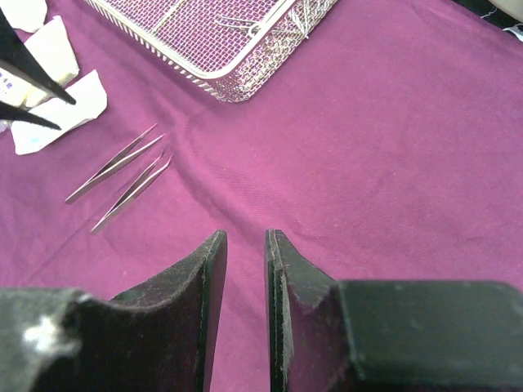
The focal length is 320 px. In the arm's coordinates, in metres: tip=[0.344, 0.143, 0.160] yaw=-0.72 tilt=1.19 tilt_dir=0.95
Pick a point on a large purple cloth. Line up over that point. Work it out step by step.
Large purple cloth: at (377, 150)
Going straight down, the gripper lands at: (287, 263)
Offset right in the picture ≈ 0.084 m
Offset up in the picture ≈ 0.097 m
Picture right, in the arm's axes = (cos(yaw), sin(yaw)) = (cos(-0.72), sin(-0.72)) = (0.752, -0.659)
Picture up, in the arm's axes = (-sin(yaw), cos(yaw)) = (0.659, 0.752)
Move = offset right × picture right + offset up × picture up = 0.084 × (0.752, -0.659) + 0.097 × (0.659, 0.752) = (0.127, 0.018) m
New position = tip + move = (0.344, 0.143) + (0.127, 0.018) = (0.471, 0.161) m
Distance to move = √(0.127² + 0.018²) = 0.128 m
Already lined up (within 0.02 m)? 0.128 ≥ 0.02, so no
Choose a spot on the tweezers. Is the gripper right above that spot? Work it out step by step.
Tweezers: at (122, 158)
Going straight down, the gripper lands at: (287, 263)
Offset right in the picture ≈ -0.170 m
Offset up in the picture ≈ 0.112 m
Picture right, in the arm's axes = (cos(yaw), sin(yaw)) = (cos(-0.72), sin(-0.72)) = (0.752, -0.659)
Picture up, in the arm's axes = (-sin(yaw), cos(yaw)) = (0.659, 0.752)
Move = offset right × picture right + offset up × picture up = -0.170 × (0.752, -0.659) + 0.112 × (0.659, 0.752) = (-0.054, 0.196) m
New position = tip + move = (0.344, 0.143) + (-0.054, 0.196) = (0.290, 0.339) m
Distance to move = √((-0.054)² + 0.196²) = 0.203 m
Lined up (within 0.02 m)? 0.203 ≥ 0.02, so no
